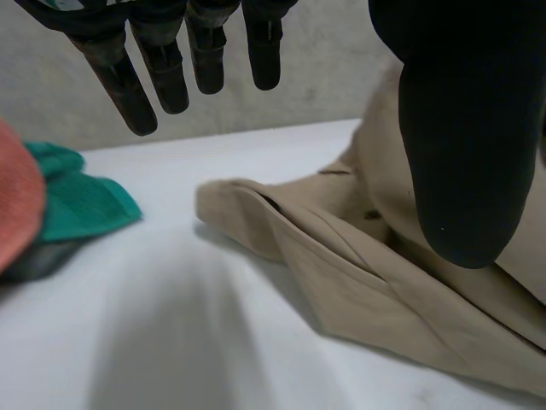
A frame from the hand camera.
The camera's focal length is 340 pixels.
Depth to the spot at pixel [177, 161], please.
around 56.4 centimeters
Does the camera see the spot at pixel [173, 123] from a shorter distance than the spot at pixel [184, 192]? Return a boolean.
false
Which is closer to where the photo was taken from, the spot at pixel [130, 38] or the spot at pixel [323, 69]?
the spot at pixel [130, 38]
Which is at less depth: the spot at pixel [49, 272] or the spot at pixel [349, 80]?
the spot at pixel [49, 272]
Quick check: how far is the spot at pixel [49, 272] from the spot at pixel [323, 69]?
around 68.9 centimeters
